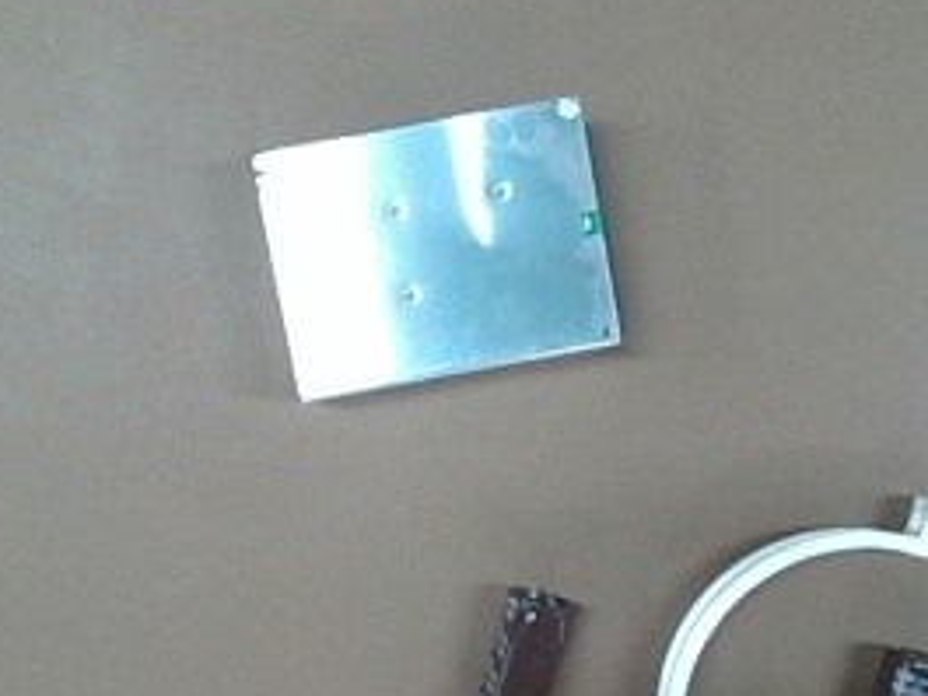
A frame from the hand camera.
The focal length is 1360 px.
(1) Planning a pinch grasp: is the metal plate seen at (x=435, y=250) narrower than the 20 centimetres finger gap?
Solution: yes
